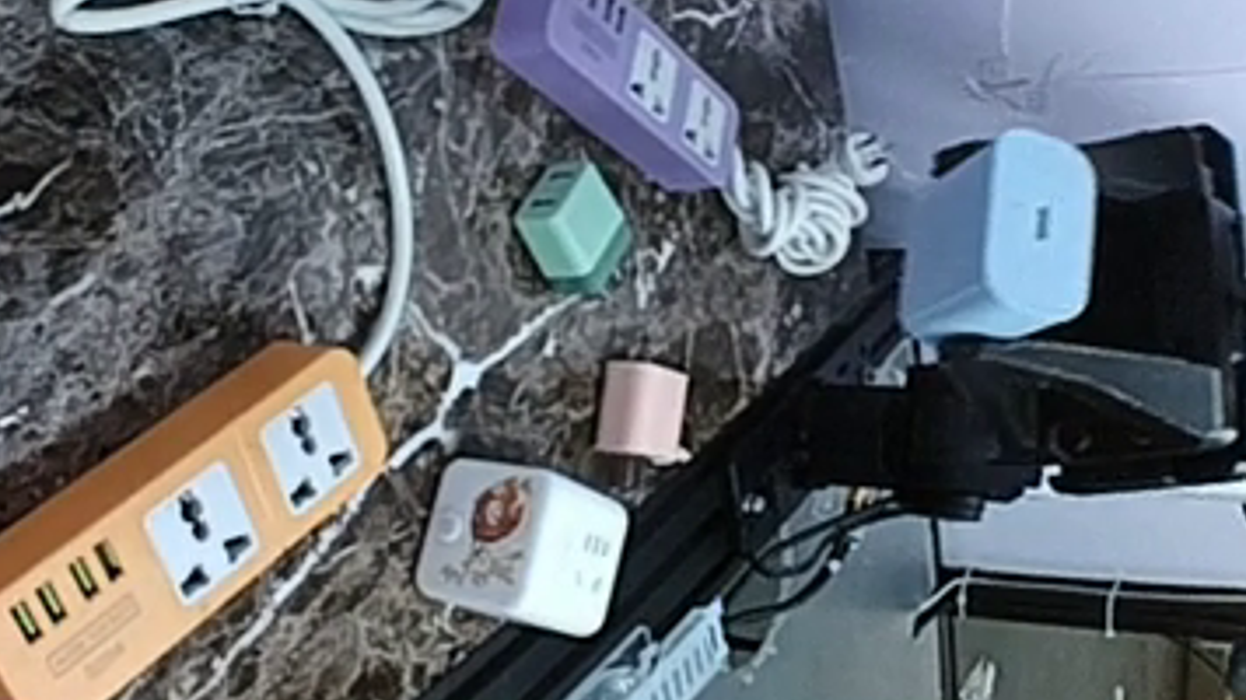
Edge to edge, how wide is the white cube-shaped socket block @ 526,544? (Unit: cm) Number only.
7.4

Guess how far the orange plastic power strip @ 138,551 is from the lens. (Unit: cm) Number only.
32.4

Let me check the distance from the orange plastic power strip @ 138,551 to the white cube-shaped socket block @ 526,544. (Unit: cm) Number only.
15.5

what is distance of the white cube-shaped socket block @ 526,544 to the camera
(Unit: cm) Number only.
42.8

